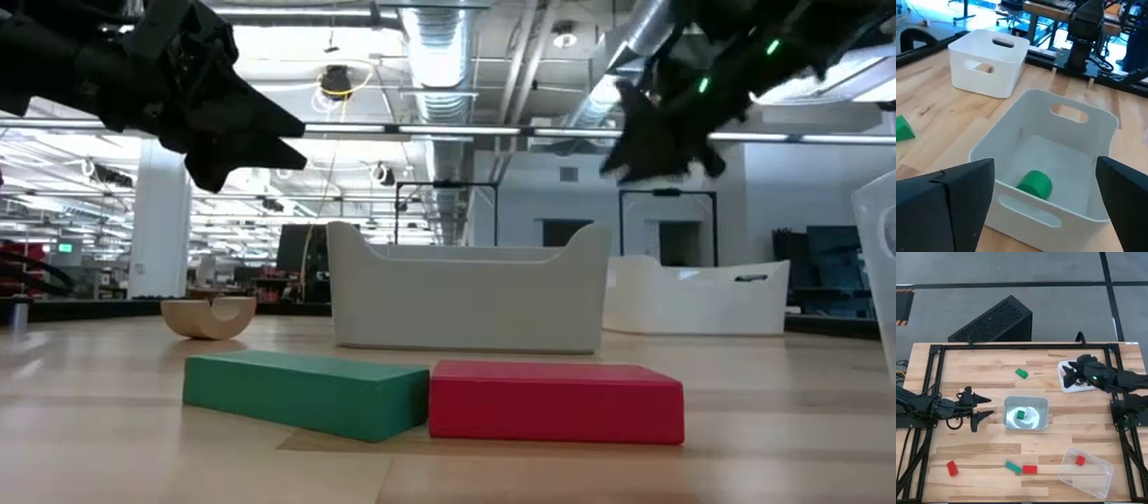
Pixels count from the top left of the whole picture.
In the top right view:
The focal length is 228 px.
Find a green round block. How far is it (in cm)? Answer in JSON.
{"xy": [1034, 183], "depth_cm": 27.2}
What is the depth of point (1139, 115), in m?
0.530
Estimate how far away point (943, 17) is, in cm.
376.7
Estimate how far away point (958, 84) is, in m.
0.461
